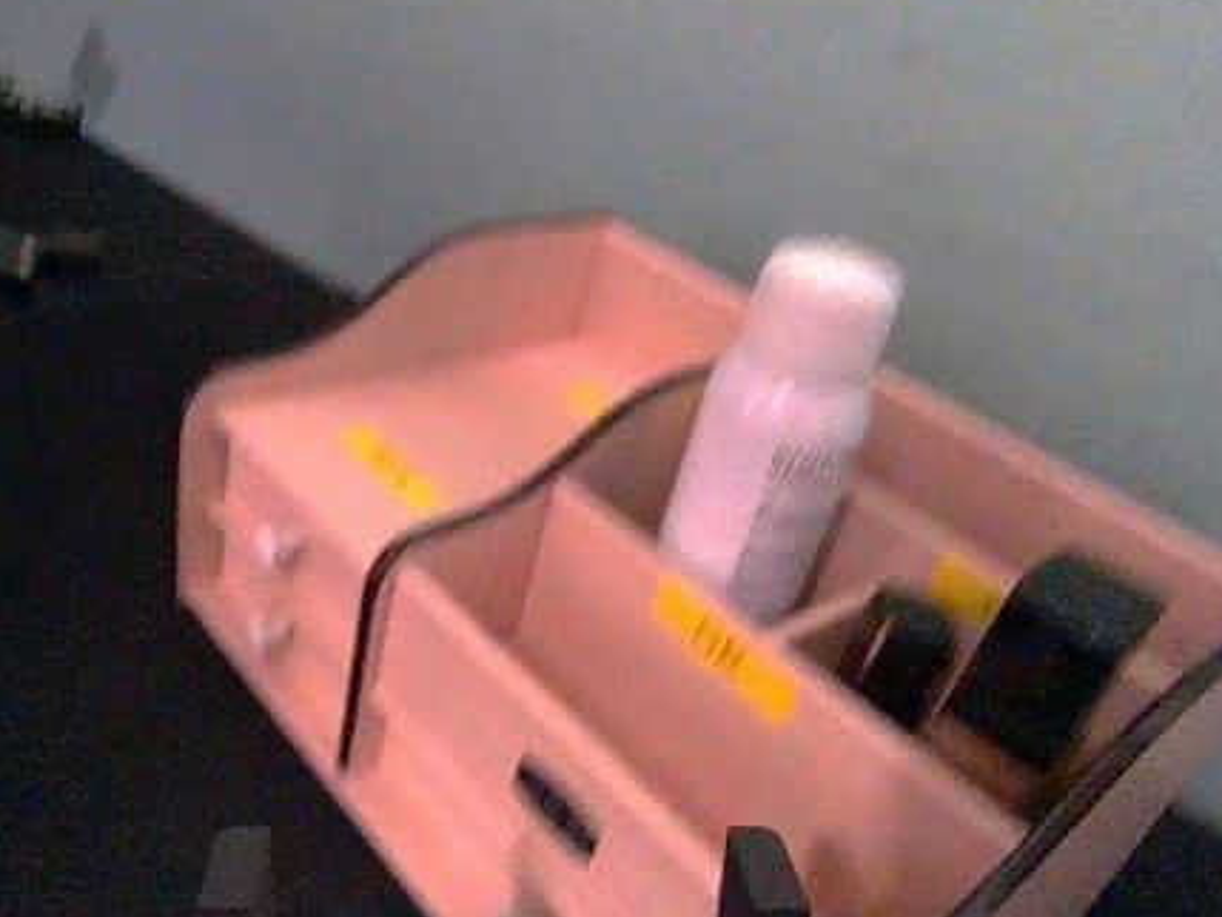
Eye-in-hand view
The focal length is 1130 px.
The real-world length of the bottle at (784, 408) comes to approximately 9.9 centimeters.
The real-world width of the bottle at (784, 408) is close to 4.2 centimeters.
